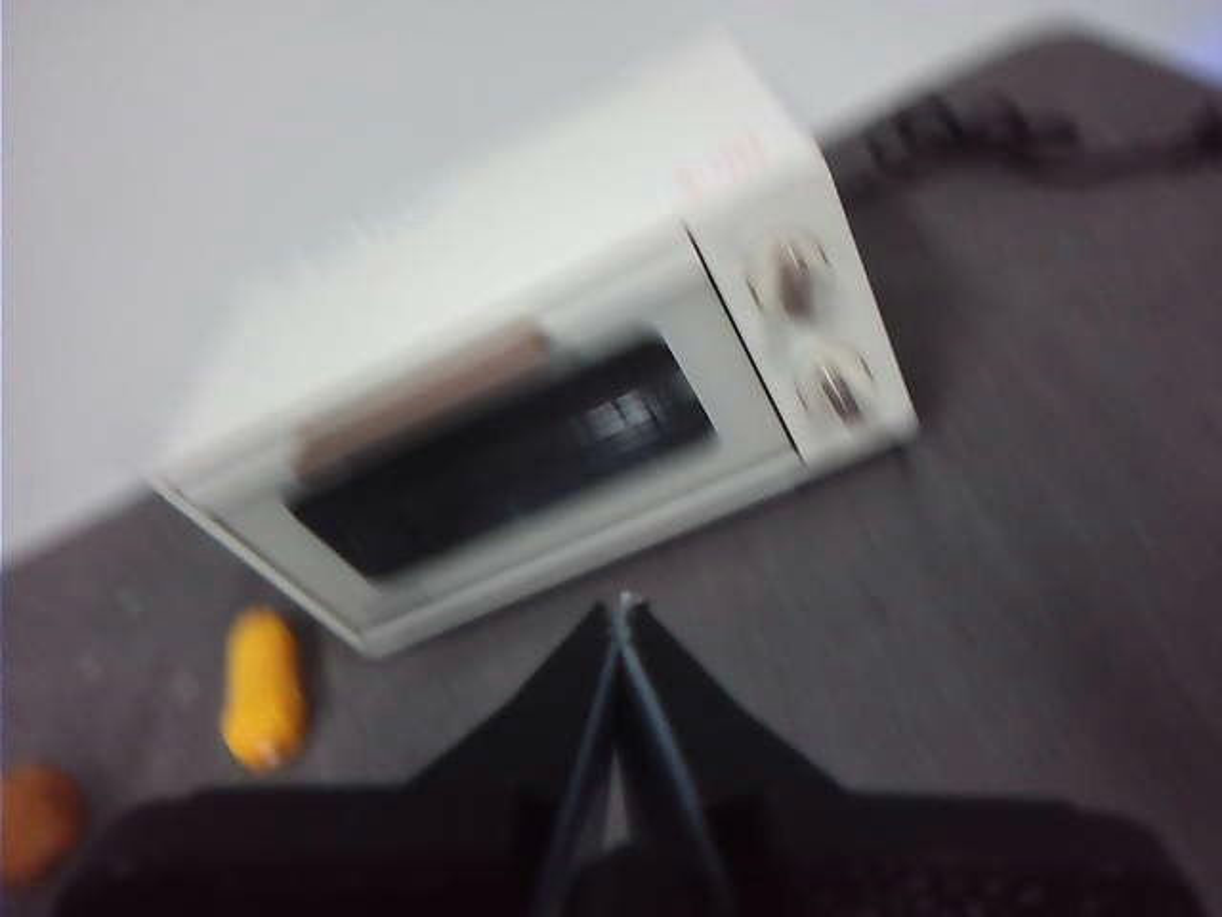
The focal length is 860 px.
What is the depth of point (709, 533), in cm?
51.6
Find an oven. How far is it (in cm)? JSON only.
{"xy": [537, 402], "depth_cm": 42.9}
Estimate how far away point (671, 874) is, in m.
0.087
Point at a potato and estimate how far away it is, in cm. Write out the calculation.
Pixel: (35, 820)
Opposite edges: (42, 765), (42, 875)
Apparent size = 875 - 765 = 110 px
Actual size ≈ 7.1 cm
Distance from the camera = focal length · actual size / apparent size = 860 · 7.1 / 110 = 55.5 cm
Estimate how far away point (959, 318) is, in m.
0.548
